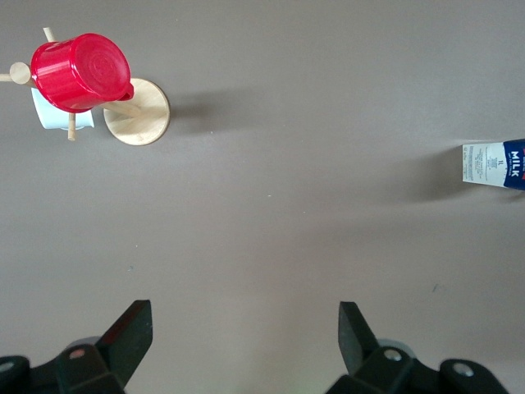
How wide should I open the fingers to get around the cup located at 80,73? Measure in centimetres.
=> Around 9.6 cm across.
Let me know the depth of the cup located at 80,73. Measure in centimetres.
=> Maybe 31.0 cm.
